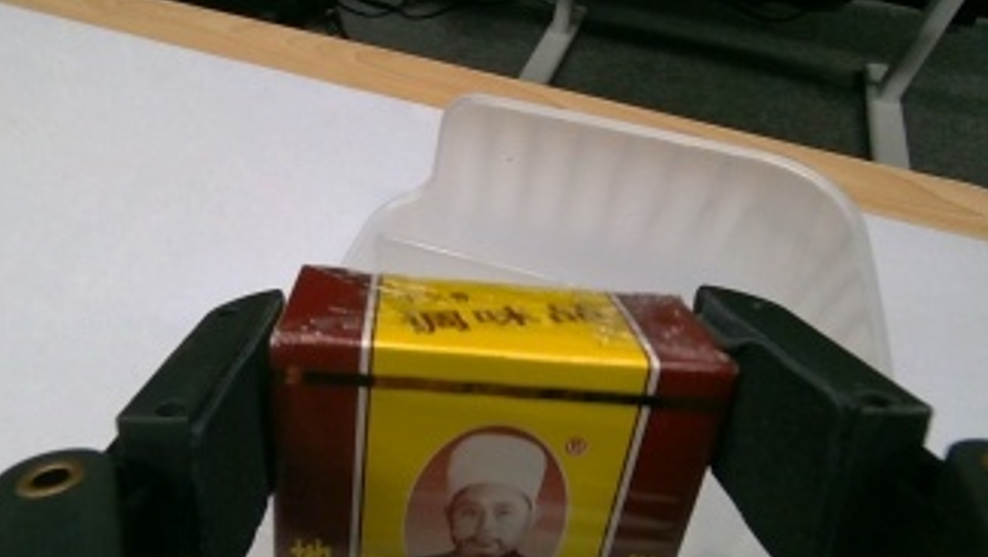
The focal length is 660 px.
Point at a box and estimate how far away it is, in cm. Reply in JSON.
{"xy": [500, 412], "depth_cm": 7.8}
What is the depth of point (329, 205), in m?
0.311
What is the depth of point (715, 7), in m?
1.762
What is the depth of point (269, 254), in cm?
29.0
